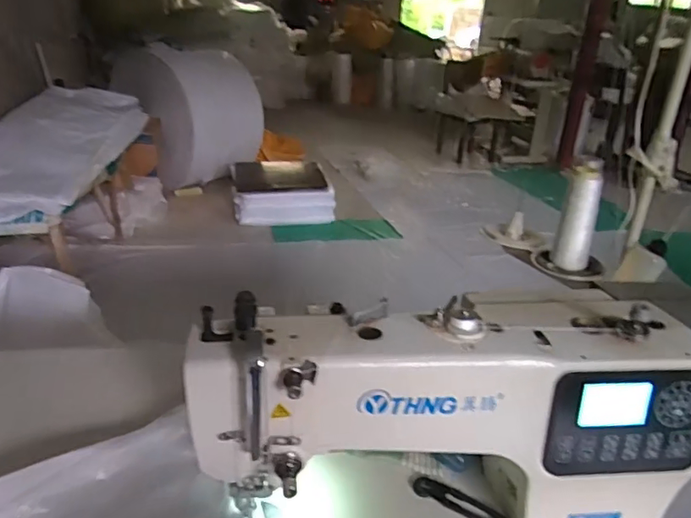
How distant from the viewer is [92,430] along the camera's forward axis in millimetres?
678

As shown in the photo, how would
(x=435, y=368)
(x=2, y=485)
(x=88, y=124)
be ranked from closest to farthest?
(x=435, y=368)
(x=2, y=485)
(x=88, y=124)

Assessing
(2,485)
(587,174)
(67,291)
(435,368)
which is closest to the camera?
(435,368)

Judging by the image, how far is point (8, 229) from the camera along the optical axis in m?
2.01

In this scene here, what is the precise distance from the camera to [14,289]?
125.3 centimetres

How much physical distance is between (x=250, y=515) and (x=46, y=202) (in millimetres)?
1802

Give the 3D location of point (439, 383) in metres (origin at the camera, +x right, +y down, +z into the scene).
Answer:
(0.078, 0.104, 0.435)

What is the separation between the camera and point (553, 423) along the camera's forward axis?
1.491 feet

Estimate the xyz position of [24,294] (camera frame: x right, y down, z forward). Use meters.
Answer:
(-0.766, 0.086, 1.249)

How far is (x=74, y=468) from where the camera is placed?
0.56 metres

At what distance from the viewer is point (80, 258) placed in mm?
2609

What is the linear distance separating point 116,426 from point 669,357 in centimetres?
64.8

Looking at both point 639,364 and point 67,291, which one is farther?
point 67,291

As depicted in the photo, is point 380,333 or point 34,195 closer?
point 380,333

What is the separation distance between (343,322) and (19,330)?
3.593 feet

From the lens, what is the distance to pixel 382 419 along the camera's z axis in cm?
43.9

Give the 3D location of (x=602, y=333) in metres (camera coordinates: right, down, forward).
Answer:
(0.232, 0.068, 0.474)

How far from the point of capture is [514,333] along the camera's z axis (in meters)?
0.47

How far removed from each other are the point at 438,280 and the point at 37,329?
193.4cm

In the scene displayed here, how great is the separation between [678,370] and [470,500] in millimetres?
262

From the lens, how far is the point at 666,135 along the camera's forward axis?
73.1 centimetres

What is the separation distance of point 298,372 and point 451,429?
0.486 ft

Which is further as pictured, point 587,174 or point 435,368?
point 587,174
